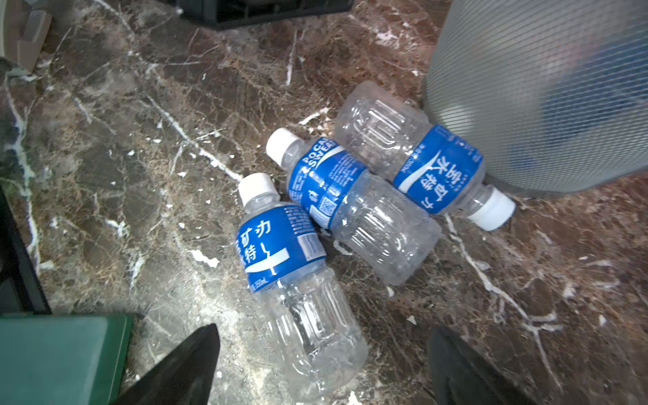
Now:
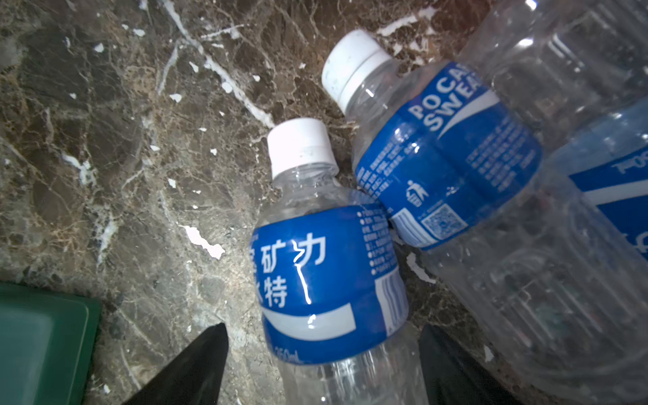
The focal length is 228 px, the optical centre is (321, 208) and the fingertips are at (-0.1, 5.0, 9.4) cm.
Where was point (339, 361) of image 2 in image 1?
[284, 276]
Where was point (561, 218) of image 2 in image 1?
[373, 194]
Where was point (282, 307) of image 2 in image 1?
[254, 259]
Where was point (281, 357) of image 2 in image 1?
[258, 285]
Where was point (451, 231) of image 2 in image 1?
[331, 209]
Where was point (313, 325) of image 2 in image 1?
[269, 262]
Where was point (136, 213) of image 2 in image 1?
[157, 248]
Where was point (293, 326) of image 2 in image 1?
[260, 266]
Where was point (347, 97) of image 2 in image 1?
[280, 158]
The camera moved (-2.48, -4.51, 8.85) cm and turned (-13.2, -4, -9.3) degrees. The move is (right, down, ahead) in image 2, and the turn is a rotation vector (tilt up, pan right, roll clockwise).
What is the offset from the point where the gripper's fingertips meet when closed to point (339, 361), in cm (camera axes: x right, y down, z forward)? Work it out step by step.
In image 1: (284, 276)
Lens distortion: small
With the camera's turn undone = (284, 276) rotated by (13.2, 4, 9.3) degrees = (295, 216)
Shift in y = 216 - 361 = -145 px
Pixels from centre = 216 - 208 = 8 px
Depth = (focal length · move down - pixels from centre · move ahead) / shift = (228 · (-4.51) - 8 · 8.85) / (-145) = (-1028.28 - 70.8) / (-145) = -1099.08 / (-145) = 7.6 cm
Right of the camera ≈ 0.6 cm
Down from the camera ≈ 4.8 cm
From the fingertips = (right, down, depth) - fingertips = (0.6, 4.8, 7.6) - (-0.1, 5.0, 9.4) = (0.7, -0.2, -1.8) cm
Between the fingers? maybe
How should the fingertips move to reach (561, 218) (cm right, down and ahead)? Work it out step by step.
In image 1: (373, 194)
Lens distortion: small
With the camera's turn undone = (373, 194) rotated by (13.2, 4, 9.3) degrees = (398, 150)
Shift in x = 398 - 561 = -163 px
Pixels from centre = 398 - 321 = 77 px
Depth = (focal length · move right - pixels from centre · move ahead) / shift = (228 · (-2.48) - 77 · 8.85) / (-163) = (-565.44 - 681.45) / (-163) = -1246.89 / (-163) = 7.6 cm
Right of the camera = (x - centre x) · depth / focal length = (561 - 321) · 7.6 / 228 = 8.0 cm
Down from the camera = (y - centre y) · depth / focal length = (218 - 208) · 7.6 / 228 = 0.3 cm
From the fingertips = (right, down, depth) - fingertips = (8.0, 0.3, 7.6) - (-0.1, 5.0, 9.4) = (8.1, -4.7, -1.8) cm
Between the fingers? no
